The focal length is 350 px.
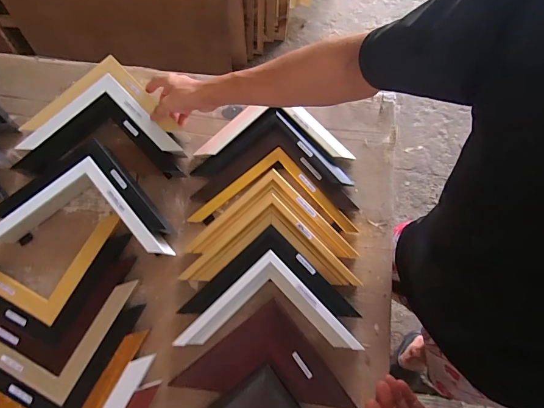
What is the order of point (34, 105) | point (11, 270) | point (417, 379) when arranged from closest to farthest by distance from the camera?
point (11, 270), point (34, 105), point (417, 379)

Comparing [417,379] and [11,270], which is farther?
[417,379]

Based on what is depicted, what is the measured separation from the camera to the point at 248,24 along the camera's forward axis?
4.754 ft

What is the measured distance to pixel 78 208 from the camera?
598 mm

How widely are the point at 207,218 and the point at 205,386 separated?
0.257 metres

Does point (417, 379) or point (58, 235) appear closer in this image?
point (58, 235)

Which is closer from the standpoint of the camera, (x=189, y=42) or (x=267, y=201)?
(x=267, y=201)

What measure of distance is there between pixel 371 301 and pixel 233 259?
23.4cm

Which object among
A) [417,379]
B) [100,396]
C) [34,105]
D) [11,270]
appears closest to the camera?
[100,396]

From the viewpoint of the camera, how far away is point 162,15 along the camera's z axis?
49.39 inches

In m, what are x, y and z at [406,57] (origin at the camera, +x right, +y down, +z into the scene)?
(0.122, -0.132, 0.311)

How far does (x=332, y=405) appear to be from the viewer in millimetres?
511

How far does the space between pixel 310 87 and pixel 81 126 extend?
419 millimetres

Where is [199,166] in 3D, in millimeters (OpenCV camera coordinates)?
(-127, -66, 608)

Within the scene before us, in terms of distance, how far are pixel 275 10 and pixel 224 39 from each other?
26.3 cm

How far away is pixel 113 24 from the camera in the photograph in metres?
1.257

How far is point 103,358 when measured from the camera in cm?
53.1

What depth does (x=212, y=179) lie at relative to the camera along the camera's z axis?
605 mm

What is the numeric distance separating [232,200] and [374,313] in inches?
11.74

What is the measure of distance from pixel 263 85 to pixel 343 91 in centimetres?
11.6

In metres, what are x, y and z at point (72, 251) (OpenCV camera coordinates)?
(-0.332, 0.080, 0.577)

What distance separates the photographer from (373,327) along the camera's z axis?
0.556 metres

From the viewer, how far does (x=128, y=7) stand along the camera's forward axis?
1.214 meters
